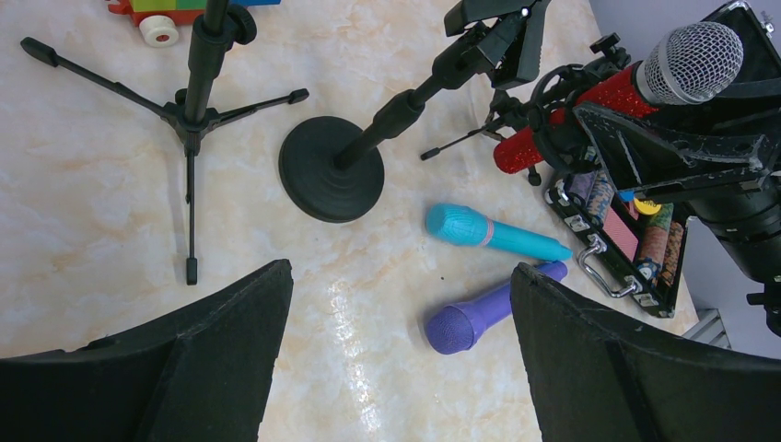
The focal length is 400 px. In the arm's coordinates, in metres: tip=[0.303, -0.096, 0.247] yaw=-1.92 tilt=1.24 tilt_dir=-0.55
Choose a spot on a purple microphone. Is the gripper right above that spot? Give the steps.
Purple microphone: pixel (462, 321)
Going straight down, the gripper lands at: (263, 316)
Gap right in the image ≈ 0.184 m
Gap up in the image ≈ 0.000 m
Image right, in the arm's axes = (cos(yaw), sin(yaw)) = (cos(-1.92), sin(-1.92)) = (-0.342, -0.940)
Image up, in the arm's axes = (-sin(yaw), cos(yaw)) = (0.940, -0.342)
Move = gap right × image right + gap up × image up = 0.184 × (-0.342, -0.940) + 0.000 × (0.940, -0.342) = (-0.063, -0.173) m
Target = tip + move = (0.303, -0.096) + (-0.063, -0.173) = (0.240, -0.269) m
Distance to move = √((-0.063)² + (-0.173)²) = 0.184 m
Lined up (within 0.02 m)? 0.184 ≥ 0.02, so no
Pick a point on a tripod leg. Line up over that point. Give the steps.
Tripod leg: pixel (41, 52)
Going straight down, the gripper lands at: (263, 316)
Gap right in the image ≈ -0.184 m
Gap up in the image ≈ 0.181 m
Image right, in the arm's axes = (cos(yaw), sin(yaw)) = (cos(-1.92), sin(-1.92)) = (-0.342, -0.940)
Image up, in the arm's axes = (-sin(yaw), cos(yaw)) = (0.940, -0.342)
Move = gap right × image right + gap up × image up = -0.184 × (-0.342, -0.940) + 0.181 × (0.940, -0.342) = (0.233, 0.111) m
Target = tip + move = (0.303, -0.096) + (0.233, 0.111) = (0.536, 0.015) m
Distance to move = √(0.233² + 0.111²) = 0.258 m
Already lined up (within 0.02 m)? 0.258 ≥ 0.02, so no
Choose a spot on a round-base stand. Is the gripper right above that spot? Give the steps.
Round-base stand: pixel (334, 193)
Going straight down, the gripper lands at: (263, 316)
Gap right in the image ≈ 0.052 m
Gap up in the image ≈ 0.117 m
Image right, in the arm's axes = (cos(yaw), sin(yaw)) = (cos(-1.92), sin(-1.92)) = (-0.342, -0.940)
Image up, in the arm's axes = (-sin(yaw), cos(yaw)) = (0.940, -0.342)
Move = gap right × image right + gap up × image up = 0.052 × (-0.342, -0.940) + 0.117 × (0.940, -0.342) = (0.092, -0.089) m
Target = tip + move = (0.303, -0.096) + (0.092, -0.089) = (0.395, -0.185) m
Distance to move = √(0.092² + (-0.089)²) = 0.128 m
Lined up (within 0.02 m)? 0.128 ≥ 0.02, so no
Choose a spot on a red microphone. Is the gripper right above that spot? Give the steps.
Red microphone: pixel (690, 69)
Going straight down, the gripper lands at: (263, 316)
Gap right in the image ≈ 0.205 m
Gap up in the image ≈ 0.150 m
Image right, in the arm's axes = (cos(yaw), sin(yaw)) = (cos(-1.92), sin(-1.92)) = (-0.342, -0.940)
Image up, in the arm's axes = (-sin(yaw), cos(yaw)) = (0.940, -0.342)
Move = gap right × image right + gap up × image up = 0.205 × (-0.342, -0.940) + 0.150 × (0.940, -0.342) = (0.071, -0.244) m
Target = tip + move = (0.303, -0.096) + (0.071, -0.244) = (0.374, -0.340) m
Distance to move = √(0.071² + (-0.244)²) = 0.254 m
Lined up (within 0.02 m)? 0.254 ≥ 0.02, so no
